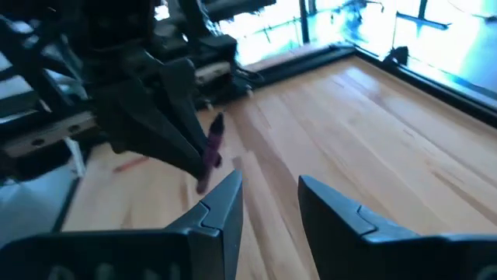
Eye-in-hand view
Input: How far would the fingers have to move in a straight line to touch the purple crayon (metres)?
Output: around 0.058 m
